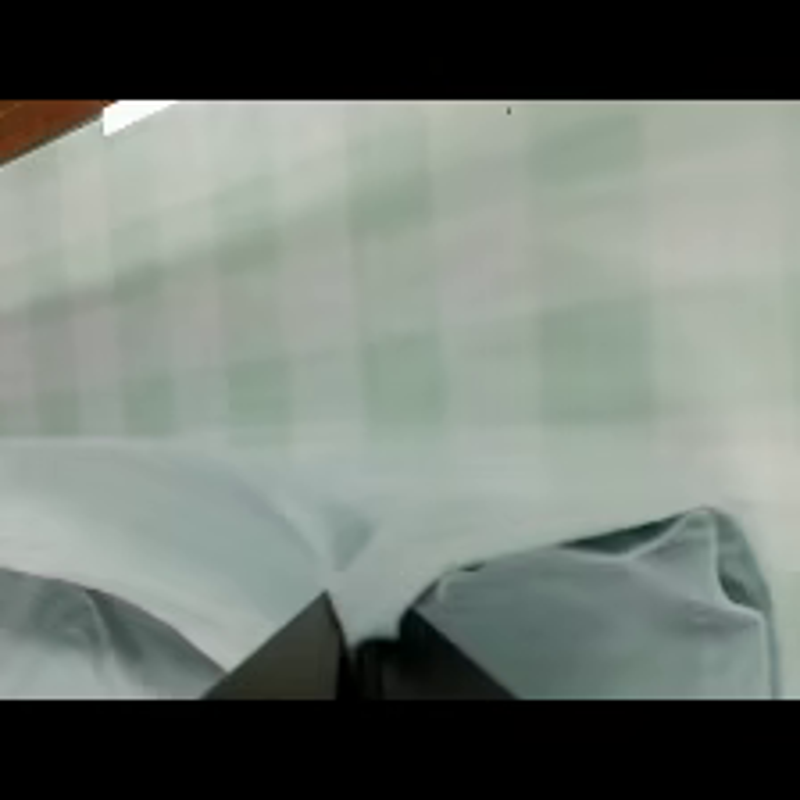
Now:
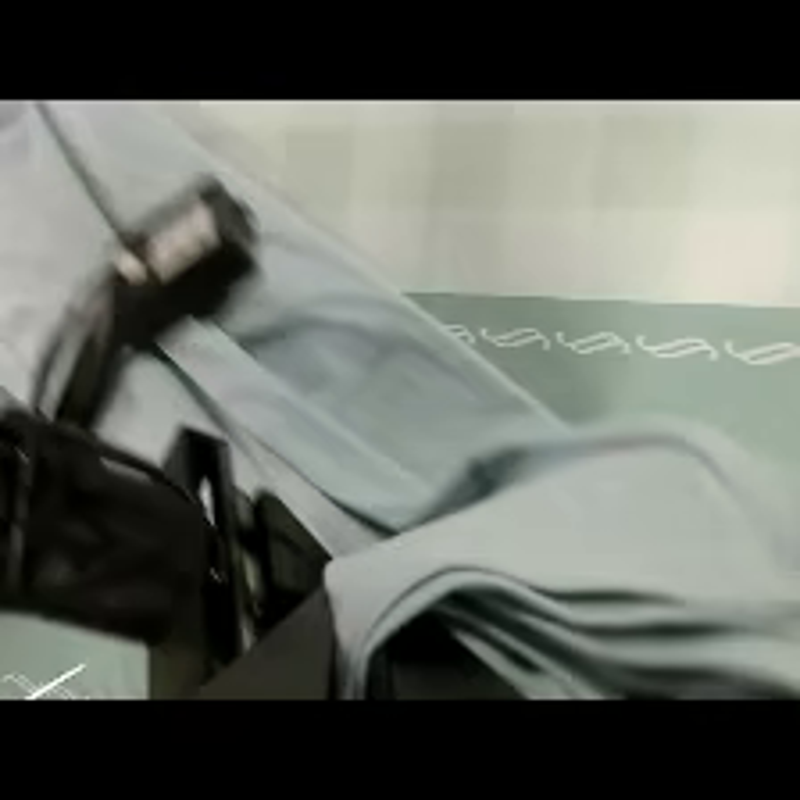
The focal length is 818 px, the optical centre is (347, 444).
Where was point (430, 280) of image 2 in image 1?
out of view
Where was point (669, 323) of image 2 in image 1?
out of view
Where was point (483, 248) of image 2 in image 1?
out of view
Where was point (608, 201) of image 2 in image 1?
out of view
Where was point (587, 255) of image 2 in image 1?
out of view
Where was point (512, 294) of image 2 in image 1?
out of view
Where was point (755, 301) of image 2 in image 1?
out of view
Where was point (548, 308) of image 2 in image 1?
out of view
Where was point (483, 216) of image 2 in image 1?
out of view
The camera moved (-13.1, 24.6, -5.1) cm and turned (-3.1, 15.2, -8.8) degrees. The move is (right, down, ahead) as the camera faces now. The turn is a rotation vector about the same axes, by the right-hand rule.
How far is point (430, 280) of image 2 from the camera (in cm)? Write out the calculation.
In image 1: out of view, so can't triangulate
Depth by eye ~ 41.1 cm
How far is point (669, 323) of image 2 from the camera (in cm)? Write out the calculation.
In image 1: out of view, so can't triangulate
Depth by eye ~ 36.5 cm
